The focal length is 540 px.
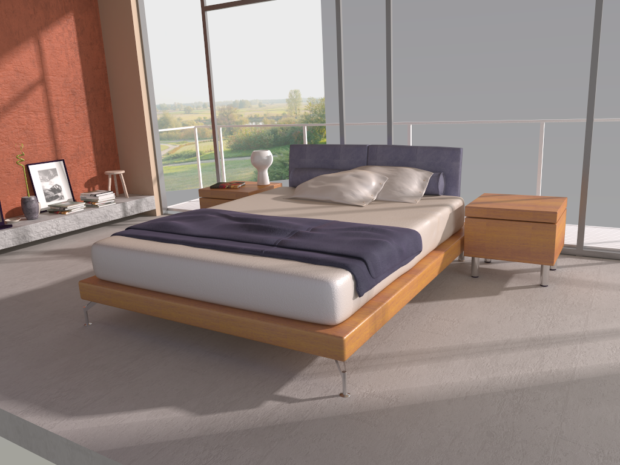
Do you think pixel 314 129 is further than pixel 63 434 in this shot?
Yes

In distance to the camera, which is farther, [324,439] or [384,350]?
[384,350]

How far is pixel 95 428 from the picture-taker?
242 centimetres

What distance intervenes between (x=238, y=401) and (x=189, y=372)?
43 centimetres

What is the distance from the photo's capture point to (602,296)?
363 centimetres

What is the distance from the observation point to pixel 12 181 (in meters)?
5.87

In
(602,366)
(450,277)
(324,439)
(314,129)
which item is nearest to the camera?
(324,439)

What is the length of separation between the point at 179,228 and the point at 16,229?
277cm

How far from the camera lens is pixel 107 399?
8.73ft

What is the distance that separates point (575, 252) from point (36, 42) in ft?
19.4

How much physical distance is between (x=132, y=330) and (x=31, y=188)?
3476 millimetres

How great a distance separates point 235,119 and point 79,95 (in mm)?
17602

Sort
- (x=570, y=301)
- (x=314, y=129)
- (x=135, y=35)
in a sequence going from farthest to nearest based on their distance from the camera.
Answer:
1. (x=314, y=129)
2. (x=135, y=35)
3. (x=570, y=301)

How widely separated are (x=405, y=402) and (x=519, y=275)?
80.1 inches

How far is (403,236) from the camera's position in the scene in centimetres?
319

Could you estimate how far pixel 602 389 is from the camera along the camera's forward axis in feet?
8.33

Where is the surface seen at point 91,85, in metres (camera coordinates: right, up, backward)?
(-2.68, 1.81, -6.60)

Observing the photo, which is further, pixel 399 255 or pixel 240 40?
pixel 240 40

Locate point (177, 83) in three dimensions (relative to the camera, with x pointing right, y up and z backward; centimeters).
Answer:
(-558, 629, -2263)

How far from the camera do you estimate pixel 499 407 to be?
244 centimetres

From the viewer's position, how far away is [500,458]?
6.88ft

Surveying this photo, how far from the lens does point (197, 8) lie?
2225cm

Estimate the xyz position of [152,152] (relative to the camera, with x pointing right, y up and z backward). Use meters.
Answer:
(-1.98, 1.01, -6.78)
